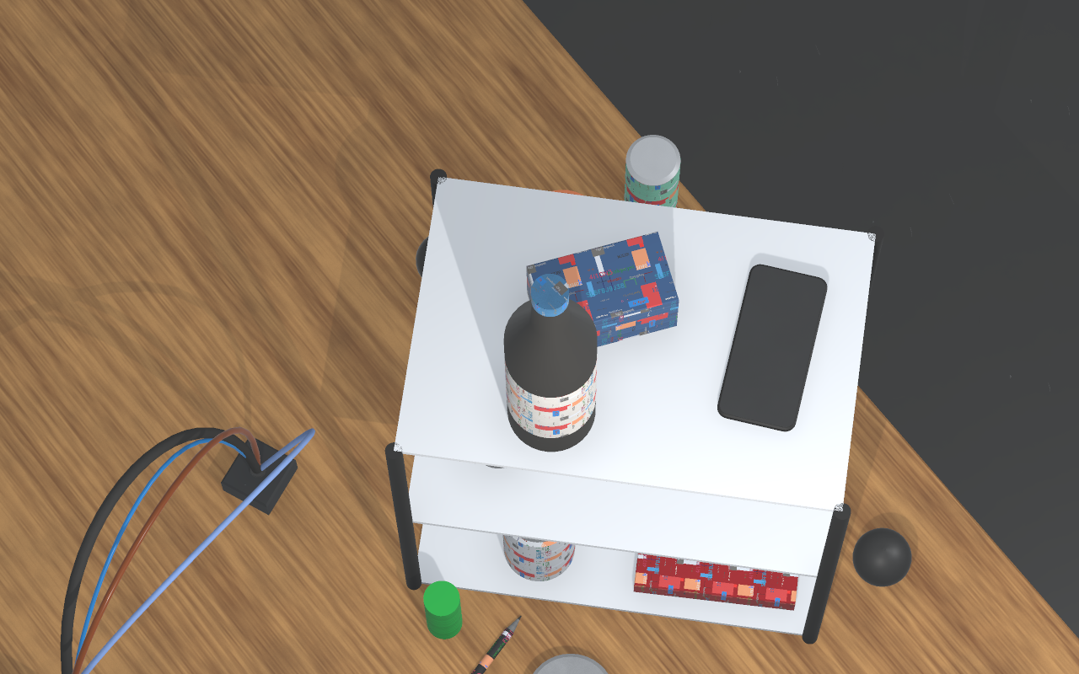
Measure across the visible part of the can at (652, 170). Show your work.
Real size ~ 5.1 cm
Opposite edges: (625, 168), (678, 172)
Size in pixels = sqrt((678 - 625)**2 + (172 - 168)**2) = 53 px
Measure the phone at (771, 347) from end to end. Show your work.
Real size ~ 14.2 cm
Opposite edges: (754, 424), (790, 270)
Size in pixels = sqrt((790 - 754)**2 + (424 - 270)**2) = 158 px
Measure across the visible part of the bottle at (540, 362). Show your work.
Real size ~ 7.4 cm
Opposite edges: (505, 362), (596, 362)
Size in pixels = 596 - 505 = 91 px
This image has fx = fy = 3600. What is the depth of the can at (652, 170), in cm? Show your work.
Distance from the camera = focal length * real size / size in pixels = 3600 * 5.1 / 53 = 346.4 cm
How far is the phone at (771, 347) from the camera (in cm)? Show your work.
Distance from the camera = focal length * real size / size in pixels = 3600 * 14.2 / 158 = 323.5 cm
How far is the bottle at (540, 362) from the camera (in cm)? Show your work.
Distance from the camera = focal length * real size / size in pixels = 3600 * 7.4 / 91 = 292.7 cm
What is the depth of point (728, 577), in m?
3.455
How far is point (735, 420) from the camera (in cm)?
308.4
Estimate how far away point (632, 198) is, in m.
3.536
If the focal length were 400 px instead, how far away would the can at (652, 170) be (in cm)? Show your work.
Distance from the camera = focal length * real size / size in pixels = 400 * 5.1 / 53 = 38.5 cm
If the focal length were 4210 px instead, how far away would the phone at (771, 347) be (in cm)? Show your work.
Distance from the camera = focal length * real size / size in pixels = 4210 * 14.2 / 158 = 378.4 cm
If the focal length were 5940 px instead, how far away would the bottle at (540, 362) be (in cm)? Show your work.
Distance from the camera = focal length * real size / size in pixels = 5940 * 7.4 / 91 = 483.0 cm
